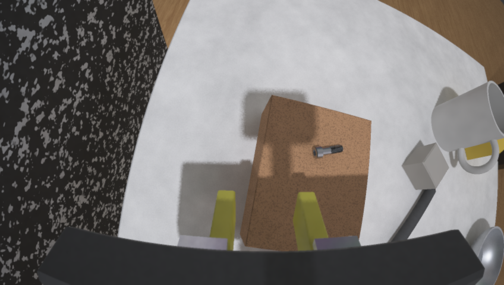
Seen from the wrist camera, the marker at pixel (415, 215) is offset from the fingertips by 17.5 cm to the right.
Relative to my fingers, the mug at pixel (471, 123) is on my right.
Depth aside, aligning with the bolt at pixel (326, 151) needs a move of 4.7 cm to the right and 0.7 cm up.
To line the gripper up with the bowl at pixel (490, 253), it should move 38.6 cm to the right and 17.4 cm down.
Depth-wise, along the approach, the marker at pixel (415, 215) lies in front of the fingers by 5.6 cm.
The gap from the gripper tips to pixel (117, 96) is around 37.9 cm.
The block at pixel (426, 167) sits 19.0 cm from the gripper's fingertips.
